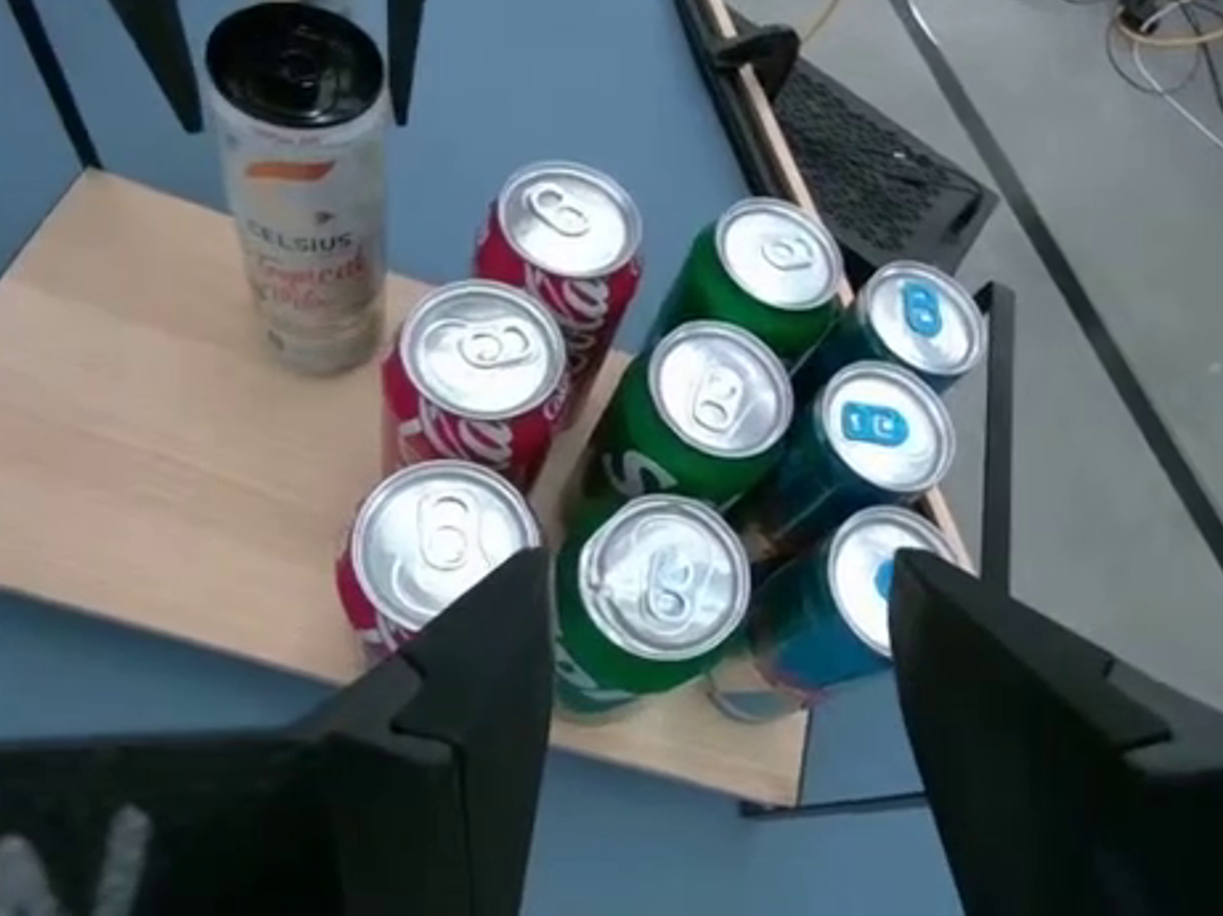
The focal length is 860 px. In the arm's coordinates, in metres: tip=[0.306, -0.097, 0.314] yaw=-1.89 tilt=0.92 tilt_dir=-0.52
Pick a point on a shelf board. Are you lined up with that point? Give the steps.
Shelf board: pixel (139, 412)
Spot straight below the gripper: (490, 844)
Gap right in the image ≈ -0.170 m
Gap up in the image ≈ 0.157 m
Image right, in the arm's axes = (cos(yaw), sin(yaw)) = (cos(-1.89), sin(-1.89)) = (-0.314, -0.949)
Image up, in the arm's axes = (-sin(yaw), cos(yaw)) = (0.949, -0.314)
Move = gap right × image right + gap up × image up = -0.170 × (-0.314, -0.949) + 0.157 × (0.949, -0.314) = (0.202, 0.112) m
Target = tip + move = (0.306, -0.097) + (0.202, 0.112) = (0.508, 0.015) m
Length of the move = √(0.202² + 0.112²) = 0.231 m
Lined up (within 0.02 m)? 0.231 ≥ 0.02, so no
